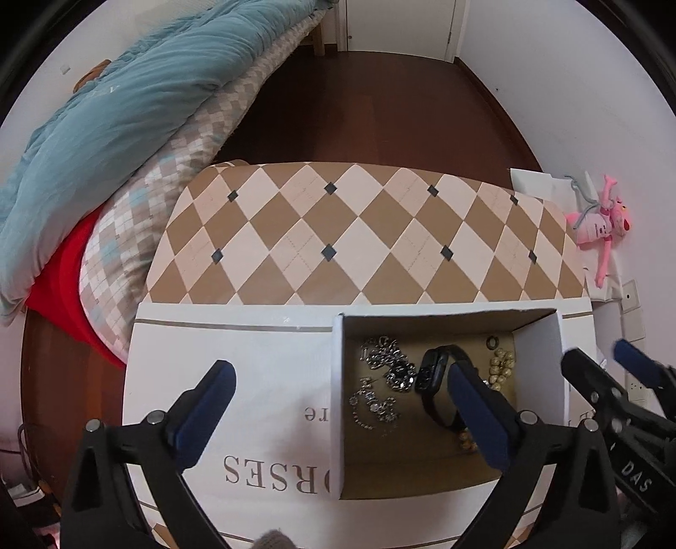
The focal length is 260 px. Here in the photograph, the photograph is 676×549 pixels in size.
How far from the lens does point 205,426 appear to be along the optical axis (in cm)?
7.6

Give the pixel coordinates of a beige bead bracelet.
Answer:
(501, 370)

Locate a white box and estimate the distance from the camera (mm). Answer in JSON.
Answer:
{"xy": [401, 454], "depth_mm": 186}

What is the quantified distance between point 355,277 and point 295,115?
1.156m

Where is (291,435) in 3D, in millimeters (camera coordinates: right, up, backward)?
(-41, -128, -195)

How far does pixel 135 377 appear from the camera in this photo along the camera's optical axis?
0.210 m

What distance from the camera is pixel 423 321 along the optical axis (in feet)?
0.554

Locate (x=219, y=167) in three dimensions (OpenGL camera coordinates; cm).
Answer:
(-16.7, 16.6, -30.7)

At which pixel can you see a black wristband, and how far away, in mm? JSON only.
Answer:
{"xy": [435, 380], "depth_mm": 177}

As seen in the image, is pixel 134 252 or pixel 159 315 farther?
pixel 134 252

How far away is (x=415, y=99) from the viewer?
1092 mm

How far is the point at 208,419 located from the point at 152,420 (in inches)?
0.93

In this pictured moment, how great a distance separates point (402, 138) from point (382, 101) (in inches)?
13.59

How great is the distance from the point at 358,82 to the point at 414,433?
5.379 feet

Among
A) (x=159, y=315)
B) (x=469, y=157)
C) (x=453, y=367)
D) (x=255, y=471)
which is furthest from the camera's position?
(x=469, y=157)

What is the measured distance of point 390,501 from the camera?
168 millimetres

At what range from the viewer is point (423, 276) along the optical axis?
0.798ft

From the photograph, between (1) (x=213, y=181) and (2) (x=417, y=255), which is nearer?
(2) (x=417, y=255)

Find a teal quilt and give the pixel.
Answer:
(106, 106)

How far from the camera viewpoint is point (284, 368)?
217mm

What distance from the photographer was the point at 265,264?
0.829ft
